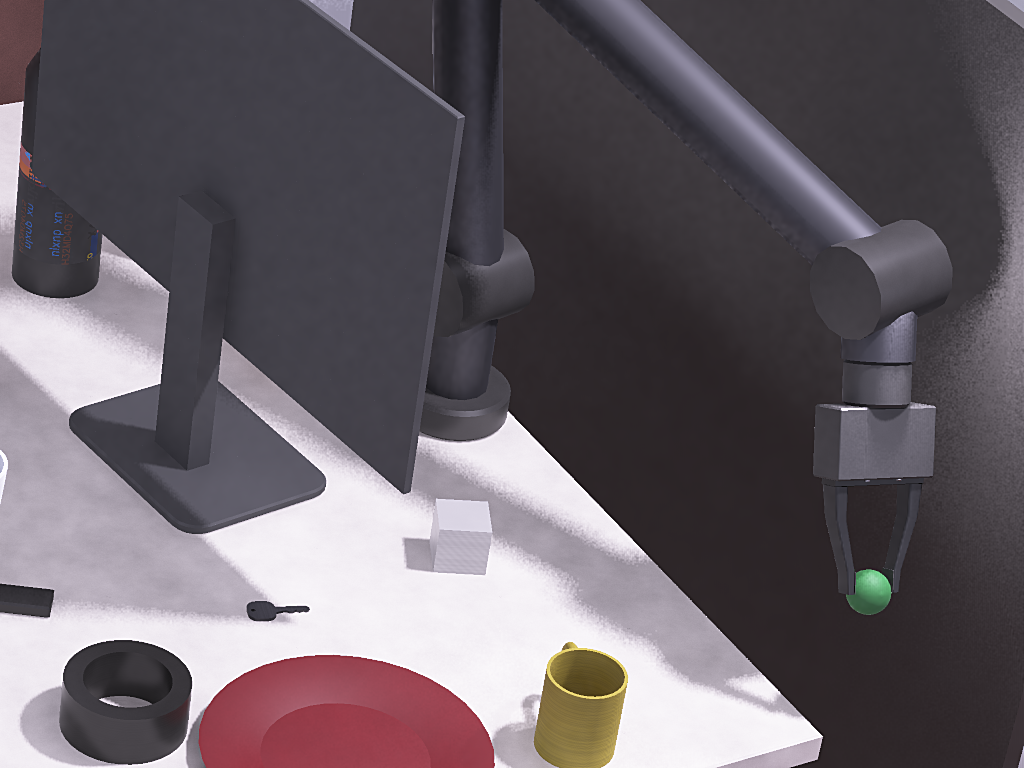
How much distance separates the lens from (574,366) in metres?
3.868

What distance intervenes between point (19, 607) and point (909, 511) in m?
0.788

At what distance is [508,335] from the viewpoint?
13.047 feet

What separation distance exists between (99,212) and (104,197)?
21mm

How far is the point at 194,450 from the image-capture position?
3.370m

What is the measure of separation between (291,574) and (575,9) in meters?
0.574

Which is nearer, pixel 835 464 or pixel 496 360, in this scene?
pixel 835 464

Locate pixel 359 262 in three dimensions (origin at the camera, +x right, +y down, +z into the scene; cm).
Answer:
(-13.2, -10.5, 311.1)

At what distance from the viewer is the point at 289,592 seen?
3257 millimetres

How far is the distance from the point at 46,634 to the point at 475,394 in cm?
54.9

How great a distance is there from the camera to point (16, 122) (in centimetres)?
390.4

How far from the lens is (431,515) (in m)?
3.389

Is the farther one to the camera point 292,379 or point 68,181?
point 68,181

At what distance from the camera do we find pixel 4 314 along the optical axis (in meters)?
3.580

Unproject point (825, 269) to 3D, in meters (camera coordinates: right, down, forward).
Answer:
(0.272, -0.099, 3.119)

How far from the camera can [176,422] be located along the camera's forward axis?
337.1 centimetres

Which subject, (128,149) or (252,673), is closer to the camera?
(252,673)

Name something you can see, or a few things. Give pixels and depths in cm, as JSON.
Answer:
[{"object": "cube", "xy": [460, 537], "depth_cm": 329.3}, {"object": "key", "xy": [270, 610], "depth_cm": 322.5}]
